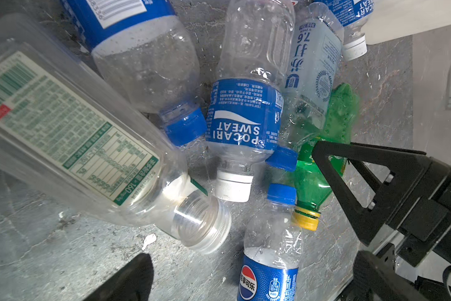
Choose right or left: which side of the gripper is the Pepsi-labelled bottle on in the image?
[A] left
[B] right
B
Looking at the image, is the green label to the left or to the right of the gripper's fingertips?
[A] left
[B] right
A
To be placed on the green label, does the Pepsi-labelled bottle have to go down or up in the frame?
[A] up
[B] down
A
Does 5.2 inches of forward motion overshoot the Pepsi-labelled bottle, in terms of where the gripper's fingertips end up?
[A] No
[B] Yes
B
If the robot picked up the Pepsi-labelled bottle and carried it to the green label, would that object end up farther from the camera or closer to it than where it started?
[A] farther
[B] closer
B
